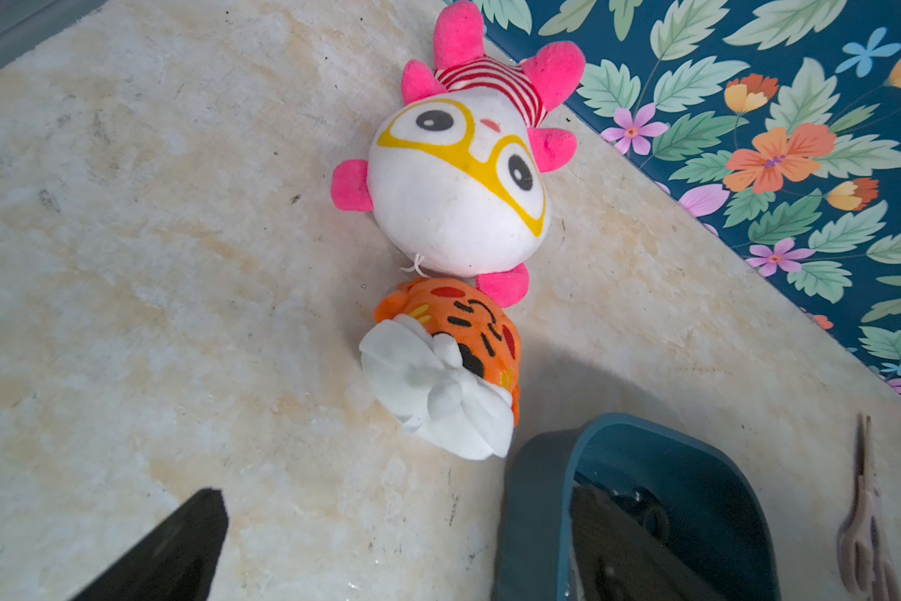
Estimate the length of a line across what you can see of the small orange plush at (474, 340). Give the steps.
Physical span ≈ 8.6 cm
Edges: (400, 285), (518, 373)
Apparent span = √((518 − 400)² + (373 − 285)²) = 147 px
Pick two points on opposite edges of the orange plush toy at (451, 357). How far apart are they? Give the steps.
Physical span ≈ 8.5 cm
Edges: (416, 434), (482, 293)
Apparent span = √((482 − 416)² + (434 − 293)²) = 156 px
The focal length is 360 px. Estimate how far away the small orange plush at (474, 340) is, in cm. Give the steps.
Depth = focal length × physical span ÷ apparent span = 360 × 8.6 ÷ 147 = 21.1 cm
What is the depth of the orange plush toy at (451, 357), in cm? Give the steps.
Depth = focal length × physical span ÷ apparent span = 360 × 8.5 ÷ 156 = 19.6 cm
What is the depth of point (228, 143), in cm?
23.8
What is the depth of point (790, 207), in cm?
39.8
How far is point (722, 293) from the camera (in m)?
0.40
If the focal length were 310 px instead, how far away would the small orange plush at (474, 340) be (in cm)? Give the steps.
Depth = focal length × physical span ÷ apparent span = 310 × 8.6 ÷ 147 = 18.1 cm
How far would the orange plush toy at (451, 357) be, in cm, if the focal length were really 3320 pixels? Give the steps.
Depth = focal length × physical span ÷ apparent span = 3320 × 8.5 ÷ 156 = 180.9 cm
